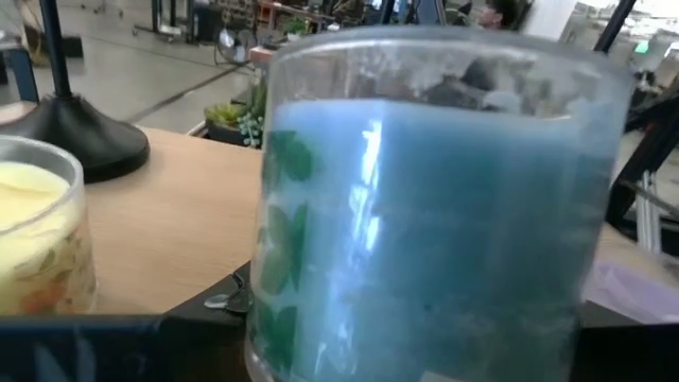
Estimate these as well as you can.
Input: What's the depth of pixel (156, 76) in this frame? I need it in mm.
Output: Approximately 3487 mm
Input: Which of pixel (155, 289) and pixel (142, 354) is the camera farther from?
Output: Pixel (155, 289)
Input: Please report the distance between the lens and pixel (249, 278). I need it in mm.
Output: Approximately 71 mm
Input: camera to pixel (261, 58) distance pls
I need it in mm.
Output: Approximately 1480 mm
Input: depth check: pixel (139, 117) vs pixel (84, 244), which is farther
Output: Pixel (139, 117)
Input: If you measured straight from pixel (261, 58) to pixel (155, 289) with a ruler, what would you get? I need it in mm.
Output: Approximately 1501 mm
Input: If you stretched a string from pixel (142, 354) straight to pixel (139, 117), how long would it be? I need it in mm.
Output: Approximately 3037 mm
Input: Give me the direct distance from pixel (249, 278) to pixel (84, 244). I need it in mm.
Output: Approximately 85 mm
